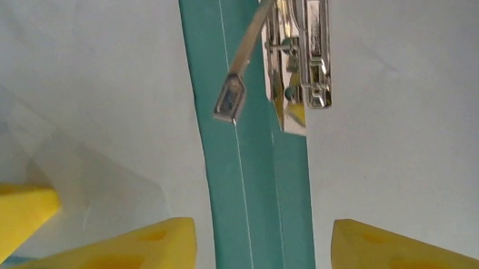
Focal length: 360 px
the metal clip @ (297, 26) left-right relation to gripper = right
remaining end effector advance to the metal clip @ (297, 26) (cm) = 9.0
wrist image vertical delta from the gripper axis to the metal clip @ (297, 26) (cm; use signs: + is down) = -3.3
